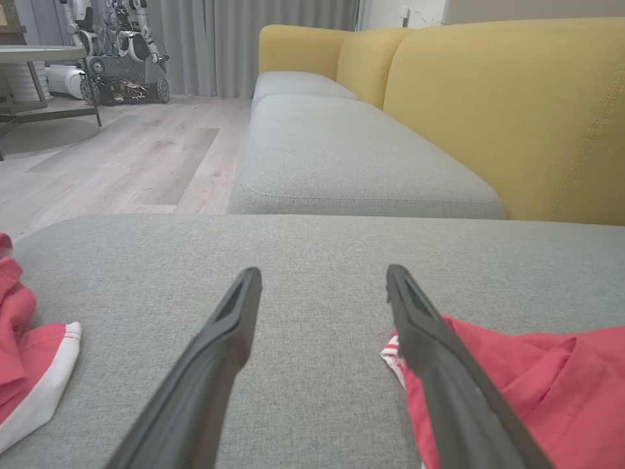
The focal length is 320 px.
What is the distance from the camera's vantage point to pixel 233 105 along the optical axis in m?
3.080

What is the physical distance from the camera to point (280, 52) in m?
2.580

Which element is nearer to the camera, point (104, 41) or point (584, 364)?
point (584, 364)

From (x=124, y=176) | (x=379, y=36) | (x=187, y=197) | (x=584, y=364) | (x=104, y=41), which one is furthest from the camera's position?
(x=104, y=41)

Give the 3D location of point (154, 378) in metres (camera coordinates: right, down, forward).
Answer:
(-0.101, 0.092, 0.201)

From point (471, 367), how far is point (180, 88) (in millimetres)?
3905

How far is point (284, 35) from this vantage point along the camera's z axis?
2521mm

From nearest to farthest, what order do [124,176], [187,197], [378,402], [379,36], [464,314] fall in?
[378,402] → [464,314] → [187,197] → [124,176] → [379,36]

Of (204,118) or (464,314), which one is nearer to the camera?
(464,314)

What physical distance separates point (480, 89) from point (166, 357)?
91.1 cm

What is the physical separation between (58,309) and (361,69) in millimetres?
1956

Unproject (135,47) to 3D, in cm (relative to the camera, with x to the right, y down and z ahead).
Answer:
(-152.4, -161.2, 278.0)

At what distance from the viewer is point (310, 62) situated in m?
2.576

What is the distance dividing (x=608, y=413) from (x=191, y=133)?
2.301 metres

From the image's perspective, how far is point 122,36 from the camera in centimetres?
274.1

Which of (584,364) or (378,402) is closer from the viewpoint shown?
(584,364)

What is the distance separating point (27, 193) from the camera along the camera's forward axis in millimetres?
1225

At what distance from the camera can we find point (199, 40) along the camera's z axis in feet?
10.457

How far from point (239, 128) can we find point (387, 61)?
1.221 m

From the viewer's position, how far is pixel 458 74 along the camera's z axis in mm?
908

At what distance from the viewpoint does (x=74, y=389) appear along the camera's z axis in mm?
192

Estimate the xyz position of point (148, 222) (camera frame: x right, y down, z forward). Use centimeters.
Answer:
(-20.0, -1.5, 39.4)

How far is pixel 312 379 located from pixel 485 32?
3.295ft
